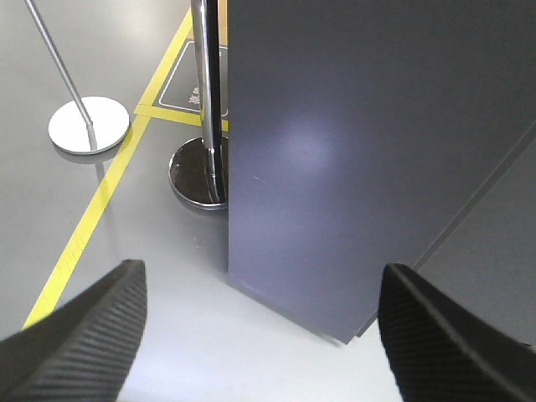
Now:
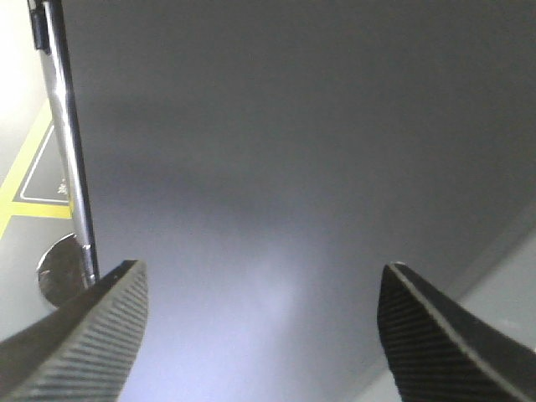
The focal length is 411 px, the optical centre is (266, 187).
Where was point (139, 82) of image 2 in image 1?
out of view
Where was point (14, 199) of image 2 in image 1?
[153, 104]
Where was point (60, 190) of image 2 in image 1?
[191, 100]
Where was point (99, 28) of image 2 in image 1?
out of view
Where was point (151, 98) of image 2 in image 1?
out of view
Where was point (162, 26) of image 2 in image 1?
out of view
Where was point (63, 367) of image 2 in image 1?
on the gripper
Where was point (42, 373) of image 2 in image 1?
on the gripper
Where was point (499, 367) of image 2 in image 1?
on the gripper
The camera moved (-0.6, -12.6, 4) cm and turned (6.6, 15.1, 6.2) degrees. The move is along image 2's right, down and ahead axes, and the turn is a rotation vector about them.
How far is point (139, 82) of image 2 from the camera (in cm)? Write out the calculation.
In image 1: out of view, so can't triangulate
Depth by eye ≈ 32.8 cm
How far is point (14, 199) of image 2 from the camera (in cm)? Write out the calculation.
In image 1: (153, 104)
Lens distortion: small
With the camera's turn undone = (153, 104) rotated by (-6.6, -15.1, -6.2) degrees = (20, 166)
Shift in y = 166 − 199 = -33 px
Pixels from centre = 166 − 187 = -21 px
Depth = (focal length × move down − pixels from centre × move ahead) ÷ shift = (411 × (-12.6) − (-21) × 4) ÷ (-33) = (-5178.6 − (-84)) ÷ (-33) = -5094.6 ÷ (-33) = 154.4 cm
